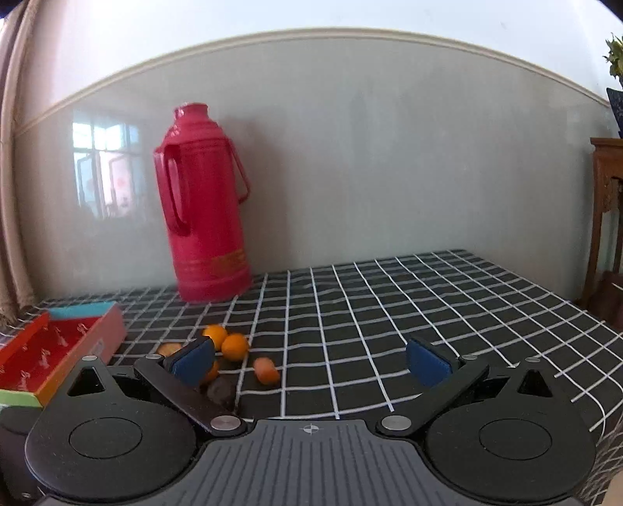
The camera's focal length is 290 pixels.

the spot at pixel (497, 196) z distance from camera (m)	0.624
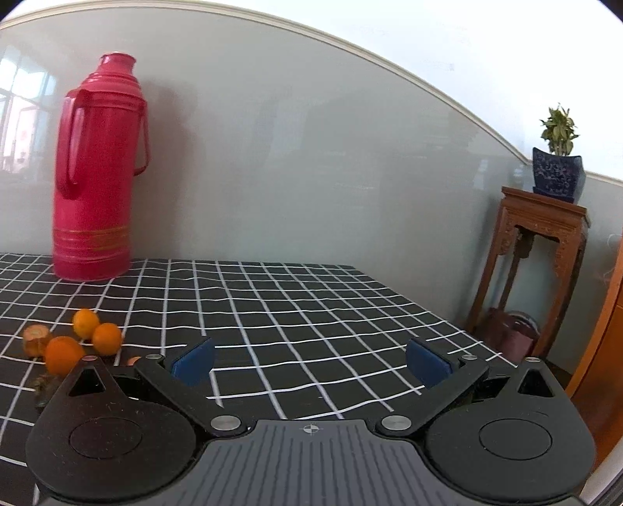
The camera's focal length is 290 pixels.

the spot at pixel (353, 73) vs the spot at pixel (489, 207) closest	spot at pixel (353, 73)
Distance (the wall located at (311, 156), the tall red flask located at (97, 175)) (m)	0.431
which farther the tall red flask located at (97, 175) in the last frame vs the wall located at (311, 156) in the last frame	wall
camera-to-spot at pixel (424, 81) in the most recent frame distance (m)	0.656
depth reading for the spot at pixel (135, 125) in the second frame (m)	0.344
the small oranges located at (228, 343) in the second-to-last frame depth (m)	0.310
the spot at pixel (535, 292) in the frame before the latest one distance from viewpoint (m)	0.368
